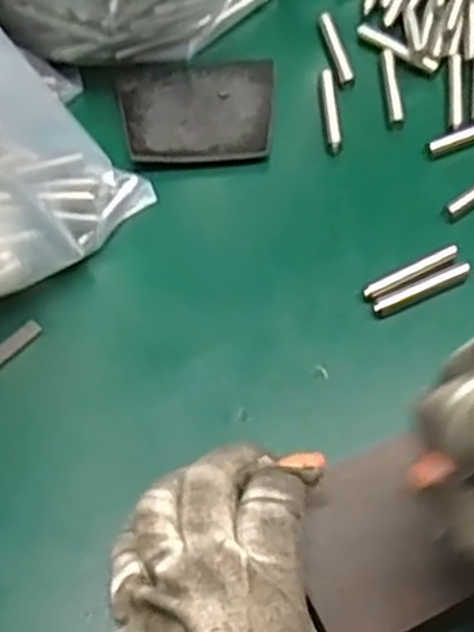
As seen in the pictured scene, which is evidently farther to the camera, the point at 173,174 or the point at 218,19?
the point at 218,19

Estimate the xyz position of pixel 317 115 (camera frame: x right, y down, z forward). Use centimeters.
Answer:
(4.2, -9.9, 42.7)

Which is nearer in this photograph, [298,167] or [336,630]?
[336,630]

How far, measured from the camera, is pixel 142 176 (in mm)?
409

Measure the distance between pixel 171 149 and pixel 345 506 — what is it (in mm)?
210

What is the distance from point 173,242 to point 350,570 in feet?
0.620

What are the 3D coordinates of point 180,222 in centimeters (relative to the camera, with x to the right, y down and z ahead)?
(-2.5, -4.3, 40.1)

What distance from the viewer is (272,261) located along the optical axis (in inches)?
15.09

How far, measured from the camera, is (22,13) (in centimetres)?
43.0

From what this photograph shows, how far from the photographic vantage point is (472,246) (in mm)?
378

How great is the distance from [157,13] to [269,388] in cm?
19.4

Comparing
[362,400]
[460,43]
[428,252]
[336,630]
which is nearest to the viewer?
[336,630]

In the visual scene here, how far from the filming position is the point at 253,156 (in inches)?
16.50

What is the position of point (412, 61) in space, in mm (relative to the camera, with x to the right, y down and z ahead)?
(93, -130, 440)

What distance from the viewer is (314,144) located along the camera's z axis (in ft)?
1.375

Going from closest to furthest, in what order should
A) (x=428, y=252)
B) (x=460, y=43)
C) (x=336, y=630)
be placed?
1. (x=336, y=630)
2. (x=428, y=252)
3. (x=460, y=43)

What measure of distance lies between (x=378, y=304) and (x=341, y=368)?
0.116 feet

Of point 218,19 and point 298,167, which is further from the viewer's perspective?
point 218,19

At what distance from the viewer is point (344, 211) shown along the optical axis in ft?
1.304

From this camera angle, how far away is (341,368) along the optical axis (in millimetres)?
346

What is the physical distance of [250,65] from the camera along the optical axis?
44.9 centimetres

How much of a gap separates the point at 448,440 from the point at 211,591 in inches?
3.86

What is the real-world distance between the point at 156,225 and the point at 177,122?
60 mm
